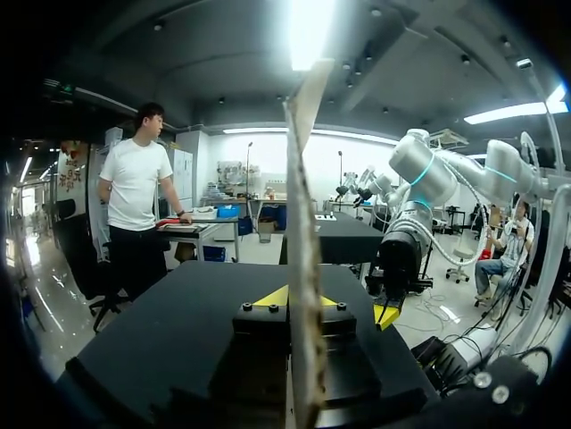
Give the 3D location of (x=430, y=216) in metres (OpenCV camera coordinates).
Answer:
(0.332, -0.011, 0.371)

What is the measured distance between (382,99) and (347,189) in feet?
10.334

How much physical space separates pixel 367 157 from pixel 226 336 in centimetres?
522.8

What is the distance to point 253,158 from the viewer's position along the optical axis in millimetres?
4532

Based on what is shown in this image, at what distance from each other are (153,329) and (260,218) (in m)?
3.966

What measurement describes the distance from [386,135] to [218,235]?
4727 millimetres

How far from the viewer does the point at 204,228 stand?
4.275ft

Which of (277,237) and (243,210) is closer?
(277,237)

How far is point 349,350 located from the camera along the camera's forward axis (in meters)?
0.061

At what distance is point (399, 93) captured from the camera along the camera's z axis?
114.04 inches

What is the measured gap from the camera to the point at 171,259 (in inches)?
93.57

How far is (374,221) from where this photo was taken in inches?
137.59

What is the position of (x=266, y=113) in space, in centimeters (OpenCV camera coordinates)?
(-67.0, -257.0, 395.6)

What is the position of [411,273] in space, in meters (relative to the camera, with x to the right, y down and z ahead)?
(0.206, 0.091, 0.274)

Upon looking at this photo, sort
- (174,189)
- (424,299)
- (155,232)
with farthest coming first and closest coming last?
(424,299)
(174,189)
(155,232)

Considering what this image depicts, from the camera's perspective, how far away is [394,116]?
399.2cm

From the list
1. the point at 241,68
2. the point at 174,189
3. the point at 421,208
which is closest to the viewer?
the point at 421,208

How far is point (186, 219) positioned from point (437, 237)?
5279 millimetres

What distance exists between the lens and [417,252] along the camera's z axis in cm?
28.3

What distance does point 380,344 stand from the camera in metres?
0.302

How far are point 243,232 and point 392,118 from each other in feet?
15.814

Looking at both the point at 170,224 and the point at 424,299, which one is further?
the point at 424,299

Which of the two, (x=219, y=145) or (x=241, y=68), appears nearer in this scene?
(x=241, y=68)
